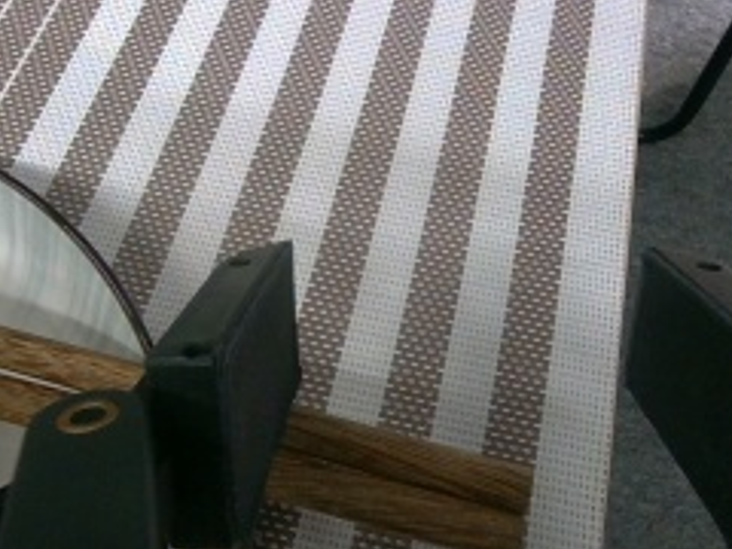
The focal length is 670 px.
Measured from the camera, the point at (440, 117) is 171mm away.
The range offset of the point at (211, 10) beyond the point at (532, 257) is 29mm.
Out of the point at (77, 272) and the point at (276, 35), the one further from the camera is the point at (276, 35).
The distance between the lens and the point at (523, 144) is 168mm.
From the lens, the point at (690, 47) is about 941mm away.
